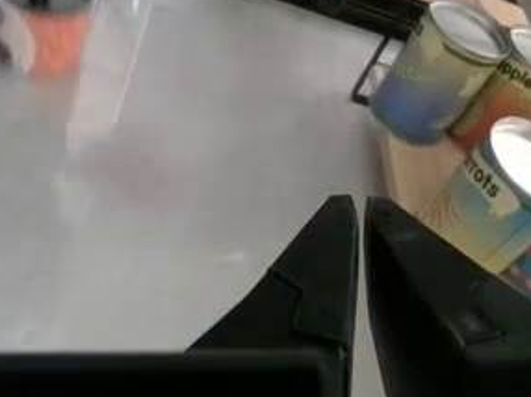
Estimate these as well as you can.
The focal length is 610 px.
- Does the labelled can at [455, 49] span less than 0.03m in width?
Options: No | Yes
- No
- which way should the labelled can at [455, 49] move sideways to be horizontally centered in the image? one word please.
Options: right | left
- left
